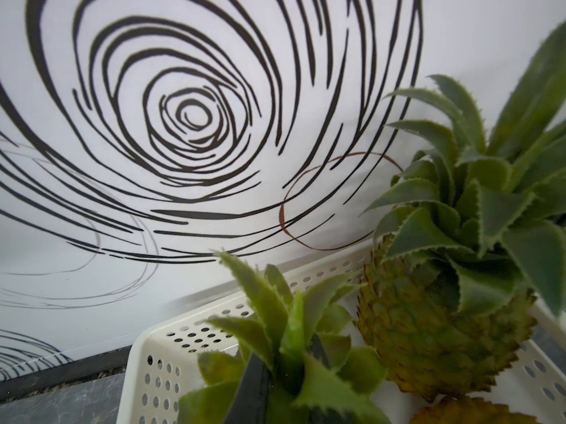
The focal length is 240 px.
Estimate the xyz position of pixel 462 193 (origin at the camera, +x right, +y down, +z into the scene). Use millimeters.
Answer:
(80, -8, 105)

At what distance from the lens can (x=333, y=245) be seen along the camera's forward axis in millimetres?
266

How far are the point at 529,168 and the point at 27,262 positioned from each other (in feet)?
1.182

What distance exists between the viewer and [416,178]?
118 mm

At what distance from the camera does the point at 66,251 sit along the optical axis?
0.711 feet

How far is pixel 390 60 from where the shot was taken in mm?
149

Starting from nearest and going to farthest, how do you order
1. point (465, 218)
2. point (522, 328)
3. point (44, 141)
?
point (465, 218) < point (522, 328) < point (44, 141)

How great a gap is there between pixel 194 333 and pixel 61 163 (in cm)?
18.3

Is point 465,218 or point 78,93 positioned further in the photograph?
point 78,93

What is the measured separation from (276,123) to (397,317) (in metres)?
0.145

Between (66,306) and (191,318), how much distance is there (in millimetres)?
157

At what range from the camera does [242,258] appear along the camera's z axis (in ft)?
0.852

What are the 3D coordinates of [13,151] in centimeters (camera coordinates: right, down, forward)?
(-17.4, -3.6, 15.4)

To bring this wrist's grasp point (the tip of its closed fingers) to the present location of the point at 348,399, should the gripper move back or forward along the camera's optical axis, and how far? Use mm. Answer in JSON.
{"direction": "back", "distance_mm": 34}

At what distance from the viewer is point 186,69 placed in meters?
0.138

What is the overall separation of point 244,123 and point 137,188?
0.320 feet

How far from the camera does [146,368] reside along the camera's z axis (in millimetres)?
221

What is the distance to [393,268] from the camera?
15.7cm

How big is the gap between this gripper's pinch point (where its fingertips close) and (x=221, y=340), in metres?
0.209

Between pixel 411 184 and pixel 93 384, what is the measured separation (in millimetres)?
409

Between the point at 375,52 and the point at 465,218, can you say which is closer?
the point at 465,218

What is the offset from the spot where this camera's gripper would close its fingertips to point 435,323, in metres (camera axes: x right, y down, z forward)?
(0.086, 0.010, 0.041)

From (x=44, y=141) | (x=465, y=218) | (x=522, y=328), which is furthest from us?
(x=44, y=141)

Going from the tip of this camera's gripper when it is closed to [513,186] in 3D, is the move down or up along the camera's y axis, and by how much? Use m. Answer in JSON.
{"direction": "up", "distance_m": 0.060}

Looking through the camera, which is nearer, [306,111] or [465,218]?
[465,218]

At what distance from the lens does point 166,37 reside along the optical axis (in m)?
0.127

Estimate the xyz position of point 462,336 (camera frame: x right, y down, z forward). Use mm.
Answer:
(101, 66, 132)
